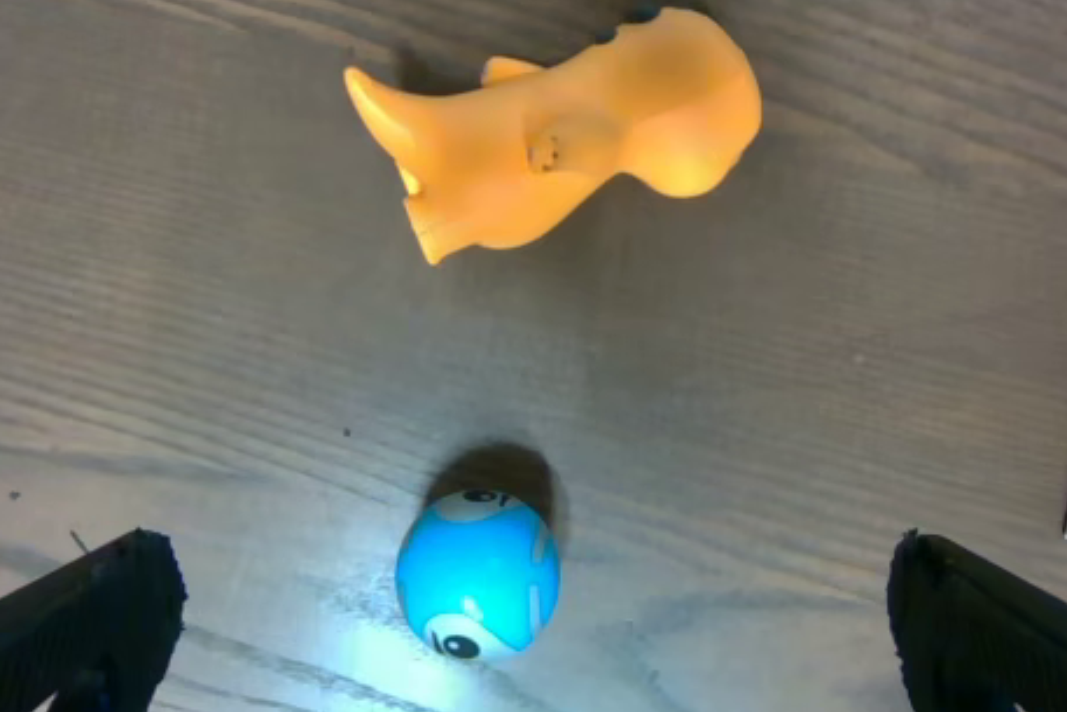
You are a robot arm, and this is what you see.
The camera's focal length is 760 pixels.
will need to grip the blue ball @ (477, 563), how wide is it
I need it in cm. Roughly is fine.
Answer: The physical width of the blue ball @ (477, 563) comes out to 6cm.
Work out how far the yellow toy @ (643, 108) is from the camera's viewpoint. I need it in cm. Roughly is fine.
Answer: From the lens, the yellow toy @ (643, 108) is about 26cm away.
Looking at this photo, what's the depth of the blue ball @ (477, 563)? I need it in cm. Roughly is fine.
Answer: The range from the camera to the blue ball @ (477, 563) is 25cm.
